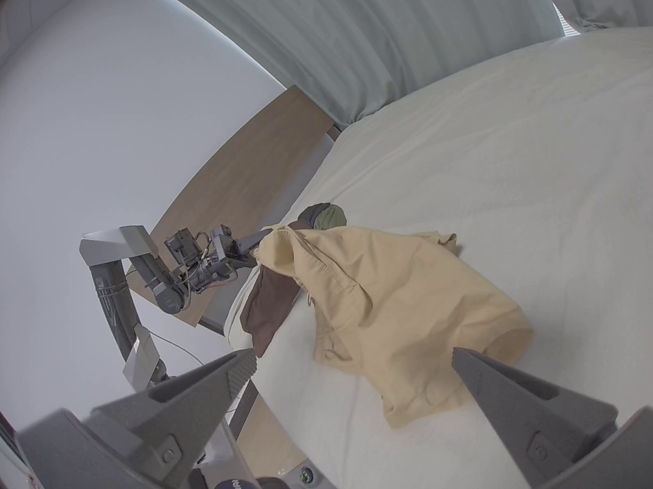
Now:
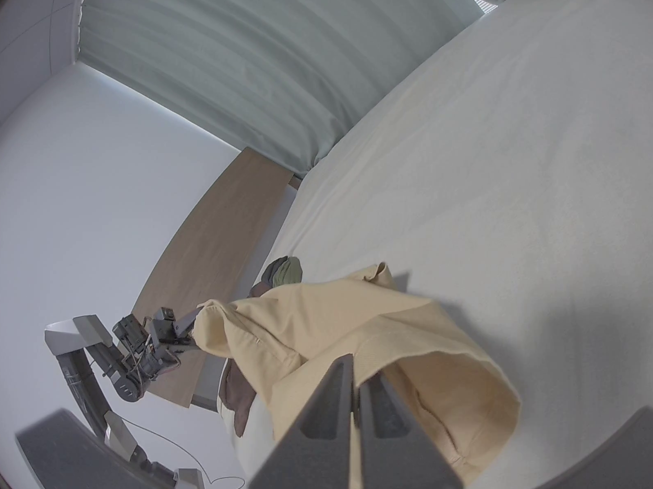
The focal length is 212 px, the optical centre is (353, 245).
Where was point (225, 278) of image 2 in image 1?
[252, 210]
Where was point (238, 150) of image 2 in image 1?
[283, 87]
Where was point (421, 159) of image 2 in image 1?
[485, 159]
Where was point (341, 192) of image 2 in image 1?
[396, 159]
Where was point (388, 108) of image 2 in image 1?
[452, 92]
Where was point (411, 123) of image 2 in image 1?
[478, 120]
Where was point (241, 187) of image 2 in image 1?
[282, 125]
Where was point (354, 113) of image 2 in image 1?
[412, 81]
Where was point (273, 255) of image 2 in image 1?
[309, 199]
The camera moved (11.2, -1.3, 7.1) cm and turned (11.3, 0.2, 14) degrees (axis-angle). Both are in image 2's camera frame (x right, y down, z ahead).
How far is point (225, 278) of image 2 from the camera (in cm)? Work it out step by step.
Same point in image 1: (252, 210)
Lens distortion: too large to triangulate
Estimated depth ≈ 94.3 cm
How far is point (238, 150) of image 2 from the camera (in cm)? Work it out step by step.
Same point in image 1: (283, 87)
Lens distortion: too large to triangulate
Estimated depth ≈ 132.5 cm
